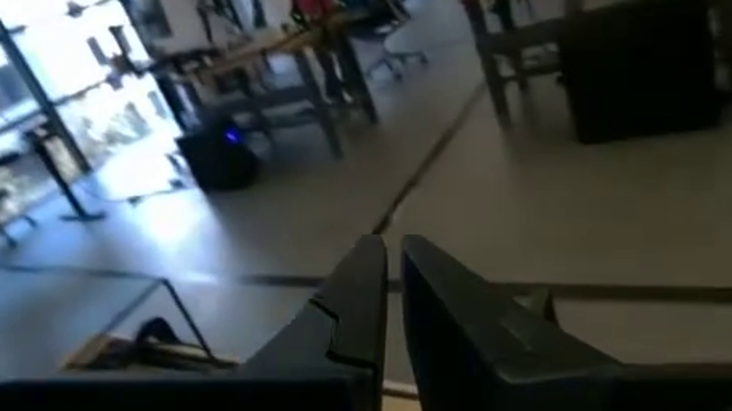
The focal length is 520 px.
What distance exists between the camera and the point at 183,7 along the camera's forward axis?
3540 mm

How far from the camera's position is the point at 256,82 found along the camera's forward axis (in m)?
3.464

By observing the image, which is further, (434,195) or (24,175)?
(24,175)

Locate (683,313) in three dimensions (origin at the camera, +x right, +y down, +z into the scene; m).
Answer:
(0.874, 0.298, 1.481)

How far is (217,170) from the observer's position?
333.6 centimetres

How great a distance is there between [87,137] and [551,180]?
339.2 cm

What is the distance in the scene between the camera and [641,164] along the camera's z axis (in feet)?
6.970

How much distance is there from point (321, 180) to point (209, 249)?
69.4 centimetres

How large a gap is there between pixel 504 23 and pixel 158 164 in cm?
266.0

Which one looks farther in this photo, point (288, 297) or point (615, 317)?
point (288, 297)

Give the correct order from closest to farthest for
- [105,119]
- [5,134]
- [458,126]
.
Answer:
[458,126], [5,134], [105,119]

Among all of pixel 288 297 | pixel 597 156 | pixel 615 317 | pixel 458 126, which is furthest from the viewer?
pixel 458 126

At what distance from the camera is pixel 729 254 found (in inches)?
63.26

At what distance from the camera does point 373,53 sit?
4.216 metres

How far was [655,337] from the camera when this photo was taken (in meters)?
1.443

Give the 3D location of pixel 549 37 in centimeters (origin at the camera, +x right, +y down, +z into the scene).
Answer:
(81.5, -74.5, 230.6)

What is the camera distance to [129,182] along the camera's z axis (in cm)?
374.4

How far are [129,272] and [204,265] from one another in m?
0.465

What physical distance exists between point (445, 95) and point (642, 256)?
191.7cm

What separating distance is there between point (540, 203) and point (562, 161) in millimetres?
331

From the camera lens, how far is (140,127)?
4.112m

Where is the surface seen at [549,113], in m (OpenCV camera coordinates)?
(0.954, -0.481, 2.727)

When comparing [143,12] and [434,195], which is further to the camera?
[143,12]
